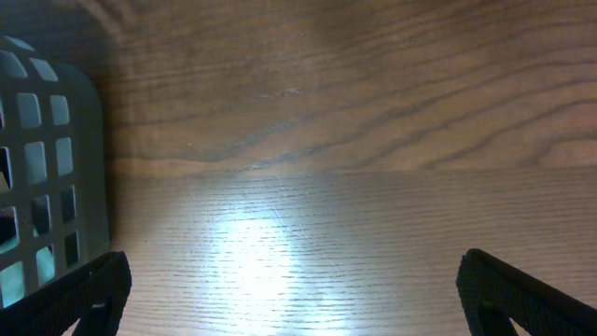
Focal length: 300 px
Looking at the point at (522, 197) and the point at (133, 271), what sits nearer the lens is the point at (522, 197).
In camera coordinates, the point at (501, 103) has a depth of 20.7 cm.
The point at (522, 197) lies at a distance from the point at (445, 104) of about 8.9 cm.
